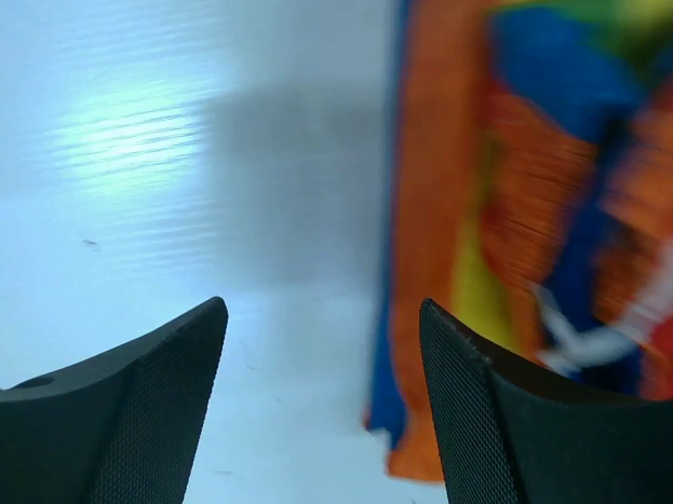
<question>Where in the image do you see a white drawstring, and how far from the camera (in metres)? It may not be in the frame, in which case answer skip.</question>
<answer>(x=581, y=342), 0.183m</answer>
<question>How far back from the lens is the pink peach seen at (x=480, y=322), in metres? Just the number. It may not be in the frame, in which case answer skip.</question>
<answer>skip</answer>
